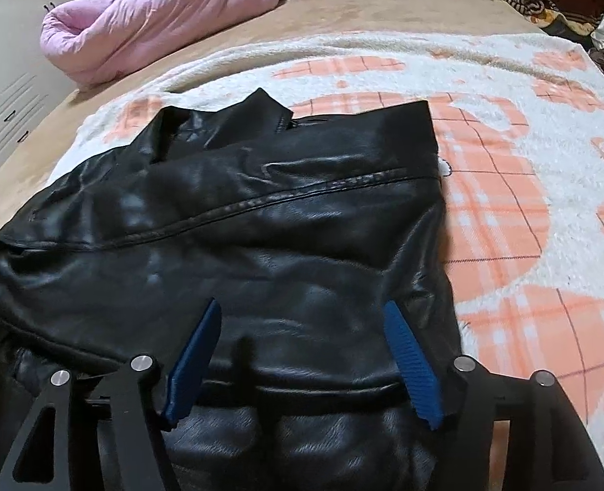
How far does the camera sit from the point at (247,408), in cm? It's roughly 12.9 centimetres from the lens.
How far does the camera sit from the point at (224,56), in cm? The point at (224,56) sits about 40.4 centimetres away.
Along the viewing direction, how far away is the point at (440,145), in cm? Somewhere near 22.5 centimetres.
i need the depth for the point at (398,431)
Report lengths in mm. I'd estimate 106 millimetres.
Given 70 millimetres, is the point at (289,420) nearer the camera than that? no
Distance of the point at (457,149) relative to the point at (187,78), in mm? About 422 millimetres, straight-line.
